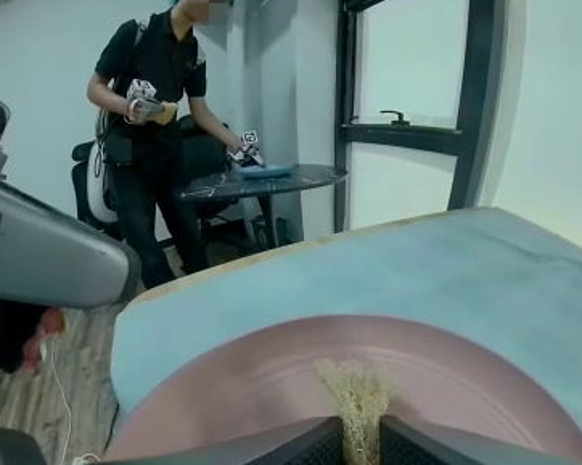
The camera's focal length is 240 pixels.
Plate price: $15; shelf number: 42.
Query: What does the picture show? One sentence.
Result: A gripper holds a pale yellowish object over a pink plate on a light blue surface, while a person in dark clothes stands by a dark round table near a window.
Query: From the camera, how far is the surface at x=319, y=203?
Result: 1.608 m
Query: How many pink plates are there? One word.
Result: One
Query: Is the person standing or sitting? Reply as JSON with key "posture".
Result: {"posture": "standing"}
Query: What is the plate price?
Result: The plate price is $15.
